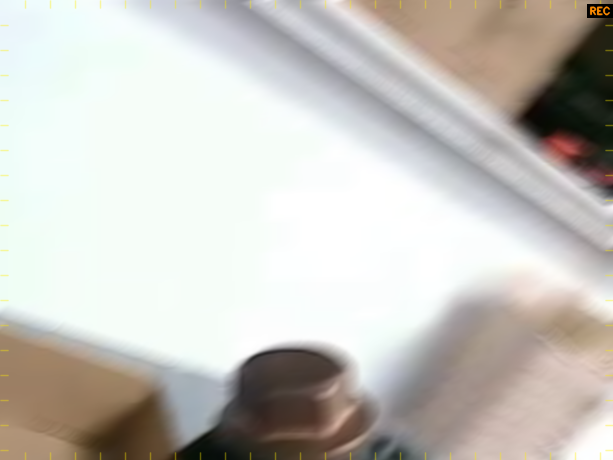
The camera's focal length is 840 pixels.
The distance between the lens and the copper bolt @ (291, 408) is 11.4 cm.
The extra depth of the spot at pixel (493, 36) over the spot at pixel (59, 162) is 13.0 cm.
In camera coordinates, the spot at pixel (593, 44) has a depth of 111.9 cm.
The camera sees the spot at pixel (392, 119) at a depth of 64.2 cm.
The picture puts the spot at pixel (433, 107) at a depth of 63.9 cm.
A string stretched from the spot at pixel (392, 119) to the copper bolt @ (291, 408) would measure 54.3 cm.
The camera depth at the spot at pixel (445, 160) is 68.0 cm.
